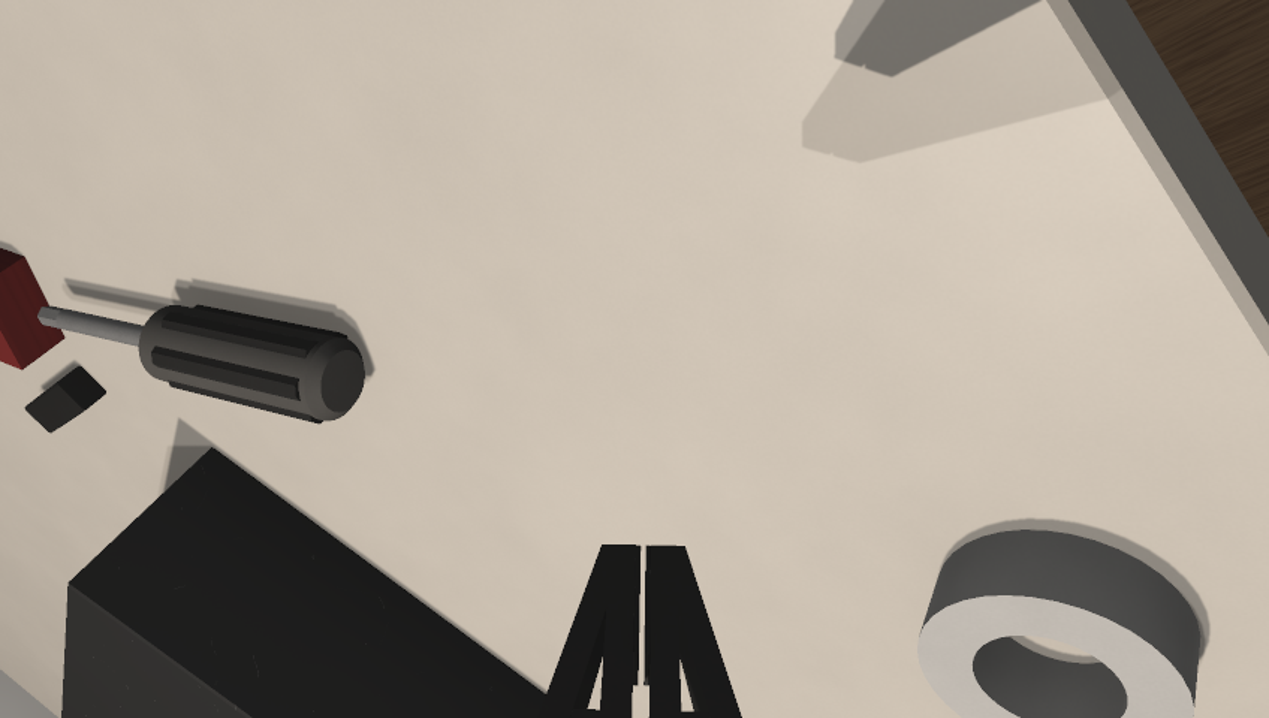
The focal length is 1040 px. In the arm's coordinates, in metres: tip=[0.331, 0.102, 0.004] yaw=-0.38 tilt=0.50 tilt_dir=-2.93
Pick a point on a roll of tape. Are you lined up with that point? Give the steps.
Roll of tape: at (1066, 608)
Going straight down, the gripper lands at: (859, 187)
Offset right in the picture ~ 0.060 m
Offset up in the picture ~ -0.072 m
Picture right, in the arm's axes = (cos(yaw), sin(yaw)) = (cos(-0.38), sin(-0.38)) = (0.929, -0.371)
Picture up, in the arm's axes = (-sin(yaw), cos(yaw)) = (0.371, 0.929)
Move = offset right * picture right + offset up * picture up = 0.060 * (0.929, -0.371) + (-0.072) * (0.371, 0.929) = (0.029, -0.089) m
New position = tip + move = (0.331, 0.102) + (0.029, -0.089) = (0.360, 0.013) m
Distance to move = sqrt(0.029**2 + (-0.089)**2) = 0.094 m
Lined up (within 0.02 m)? 0.094 >= 0.02, so no
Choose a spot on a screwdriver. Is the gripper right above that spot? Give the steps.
Screwdriver: at (237, 358)
Going straight down, the gripper lands at: (859, 187)
Offset right in the picture ~ -0.159 m
Offset up in the picture ~ -0.089 m
Picture right, in the arm's axes = (cos(yaw), sin(yaw)) = (cos(-0.38), sin(-0.38)) = (0.929, -0.371)
Picture up, in the arm's axes = (-sin(yaw), cos(yaw)) = (0.371, 0.929)
Move = offset right * picture right + offset up * picture up = -0.159 * (0.929, -0.371) + (-0.089) * (0.371, 0.929) = (-0.181, -0.024) m
New position = tip + move = (0.331, 0.102) + (-0.181, -0.024) = (0.150, 0.078) m
Distance to move = sqrt((-0.181)**2 + (-0.024)**2) = 0.183 m
Lined up (within 0.02 m)? 0.183 >= 0.02, so no
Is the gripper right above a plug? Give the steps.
Plug: at (65, 400)
Going straight down, the gripper lands at: (859, 187)
Offset right in the picture ~ -0.273 m
Offset up in the picture ~ -0.164 m
Picture right, in the arm's axes = (cos(yaw), sin(yaw)) = (cos(-0.38), sin(-0.38)) = (0.929, -0.371)
Picture up, in the arm's axes = (-sin(yaw), cos(yaw)) = (0.371, 0.929)
Move = offset right * picture right + offset up * picture up = -0.273 * (0.929, -0.371) + (-0.164) * (0.371, 0.929) = (-0.314, -0.051) m
New position = tip + move = (0.331, 0.102) + (-0.314, -0.051) = (0.017, 0.051) m
Distance to move = sqrt((-0.314)**2 + (-0.051)**2) = 0.318 m
Lined up (within 0.02 m)? 0.318 >= 0.02, so no
